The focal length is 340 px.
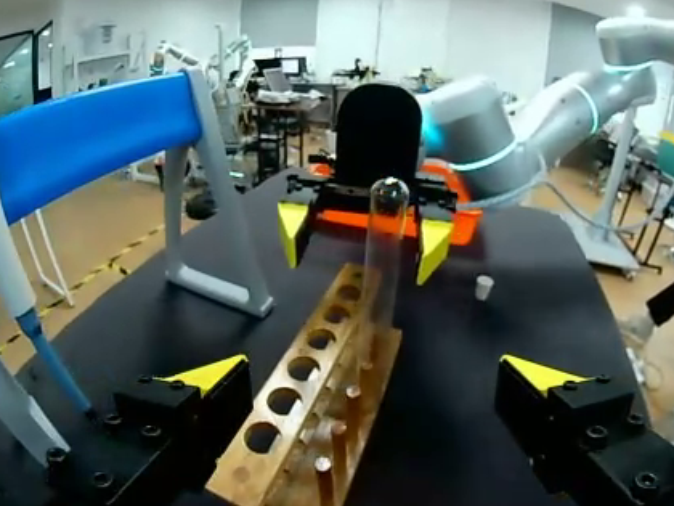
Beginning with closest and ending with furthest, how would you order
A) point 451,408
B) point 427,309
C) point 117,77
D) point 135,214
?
point 451,408 → point 427,309 → point 135,214 → point 117,77

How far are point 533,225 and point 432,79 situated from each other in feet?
11.769

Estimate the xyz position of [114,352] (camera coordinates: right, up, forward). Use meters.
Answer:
(-0.255, -0.115, 0.317)

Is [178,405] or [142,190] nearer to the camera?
[178,405]

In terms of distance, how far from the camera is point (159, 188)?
9.400 ft

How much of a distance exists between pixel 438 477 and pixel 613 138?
490.2 centimetres

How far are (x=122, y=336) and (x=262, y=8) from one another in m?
6.392

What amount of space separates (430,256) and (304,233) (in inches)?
3.36

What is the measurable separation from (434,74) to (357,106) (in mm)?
3967

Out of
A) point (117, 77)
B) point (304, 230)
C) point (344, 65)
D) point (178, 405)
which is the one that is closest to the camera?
point (178, 405)

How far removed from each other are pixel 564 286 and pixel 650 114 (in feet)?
19.526

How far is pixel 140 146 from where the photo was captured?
0.767ft

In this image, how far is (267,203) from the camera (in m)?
0.657

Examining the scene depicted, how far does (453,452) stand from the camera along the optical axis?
240 millimetres

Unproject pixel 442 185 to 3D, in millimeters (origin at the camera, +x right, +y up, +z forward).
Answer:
(84, 54, 263)

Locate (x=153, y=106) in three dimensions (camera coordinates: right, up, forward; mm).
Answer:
(-160, 121, 242)

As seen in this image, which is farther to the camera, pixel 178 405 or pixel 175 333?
pixel 175 333

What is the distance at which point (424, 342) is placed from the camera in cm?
35.4

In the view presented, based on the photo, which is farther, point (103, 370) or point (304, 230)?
point (103, 370)

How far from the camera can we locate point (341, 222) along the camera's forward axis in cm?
58.9

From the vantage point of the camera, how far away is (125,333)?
1.130 feet

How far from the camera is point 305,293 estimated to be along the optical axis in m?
0.429

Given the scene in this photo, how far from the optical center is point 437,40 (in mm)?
4164
